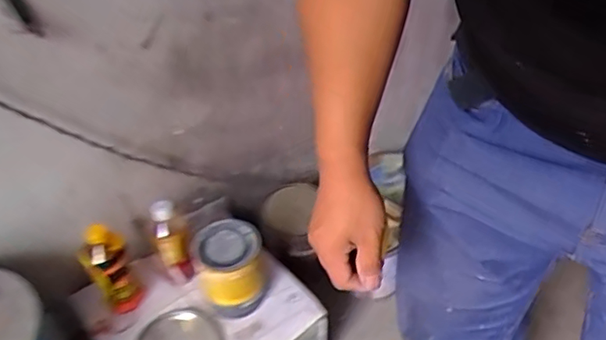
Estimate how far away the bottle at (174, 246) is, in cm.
97.7
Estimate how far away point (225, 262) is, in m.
0.91
